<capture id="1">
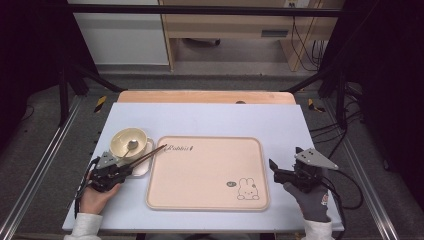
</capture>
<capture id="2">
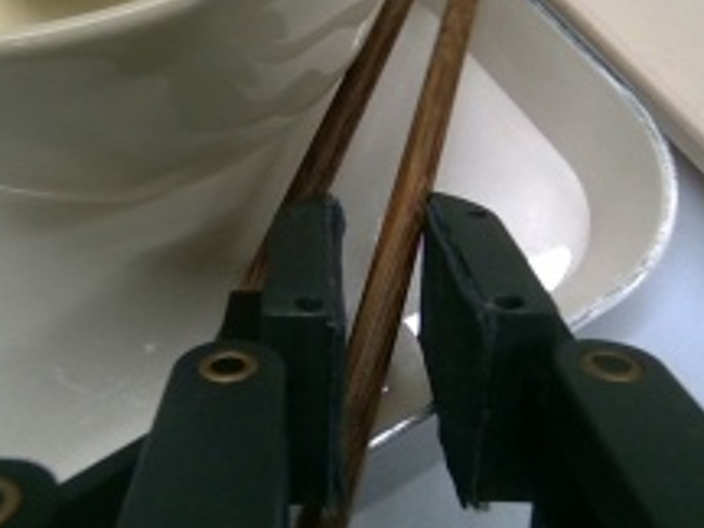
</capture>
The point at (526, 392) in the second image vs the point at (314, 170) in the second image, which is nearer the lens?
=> the point at (526, 392) in the second image
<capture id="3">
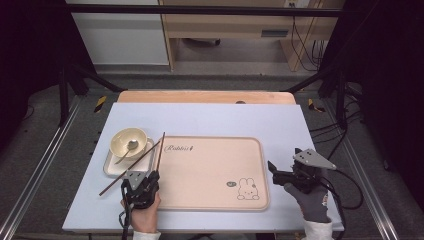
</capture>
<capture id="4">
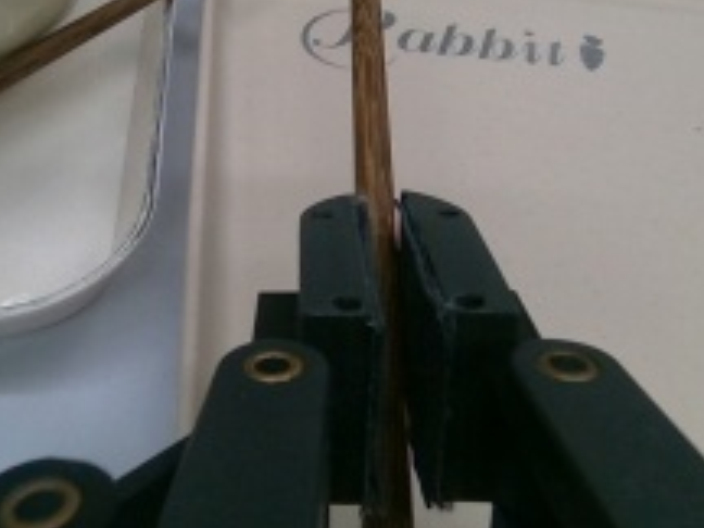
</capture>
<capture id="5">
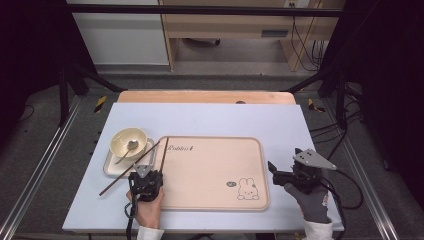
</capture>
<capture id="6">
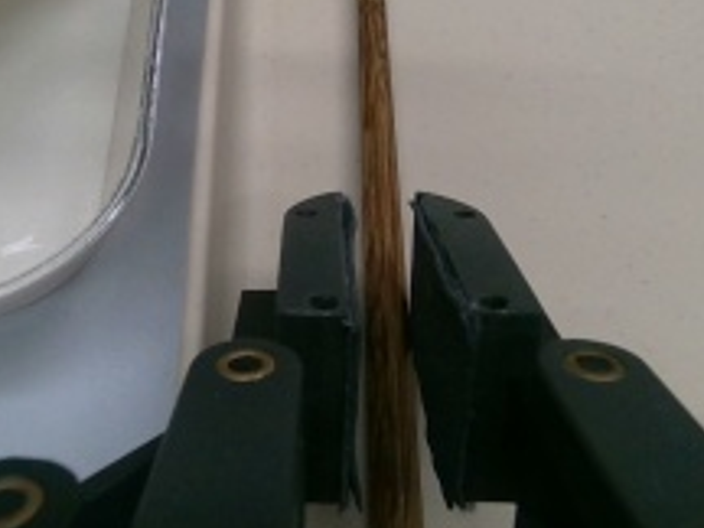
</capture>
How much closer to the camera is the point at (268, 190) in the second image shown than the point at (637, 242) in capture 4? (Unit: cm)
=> 4.9 cm
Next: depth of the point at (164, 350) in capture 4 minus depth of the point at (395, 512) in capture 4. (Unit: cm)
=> ~5.2 cm
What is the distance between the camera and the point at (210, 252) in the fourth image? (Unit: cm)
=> ~15.1 cm
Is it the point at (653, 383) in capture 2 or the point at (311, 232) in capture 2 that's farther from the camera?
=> the point at (311, 232) in capture 2
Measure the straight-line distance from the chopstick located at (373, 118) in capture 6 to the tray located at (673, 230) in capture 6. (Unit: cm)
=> ~5.9 cm
